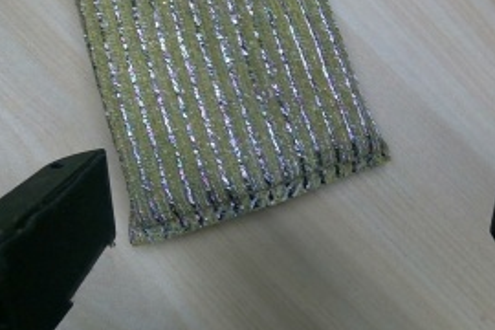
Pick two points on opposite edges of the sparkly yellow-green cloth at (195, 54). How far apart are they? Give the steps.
Actual size ≈ 9.0 cm
Opposite edges: (98, 81), (330, 19)
Size in the image = √((330 − 98)² + (81 − 19)²) = 240 px
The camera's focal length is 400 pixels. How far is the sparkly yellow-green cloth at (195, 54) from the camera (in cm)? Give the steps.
Distance = focal length × actual size / size in the image = 400 × 9.0 / 240 = 15.0 cm
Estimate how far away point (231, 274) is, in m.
0.144
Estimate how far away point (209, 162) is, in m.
0.142
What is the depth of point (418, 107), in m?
0.157
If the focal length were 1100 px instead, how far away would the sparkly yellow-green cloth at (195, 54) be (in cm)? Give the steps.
Distance = focal length × actual size / size in the image = 1100 × 9.0 / 240 = 41.2 cm
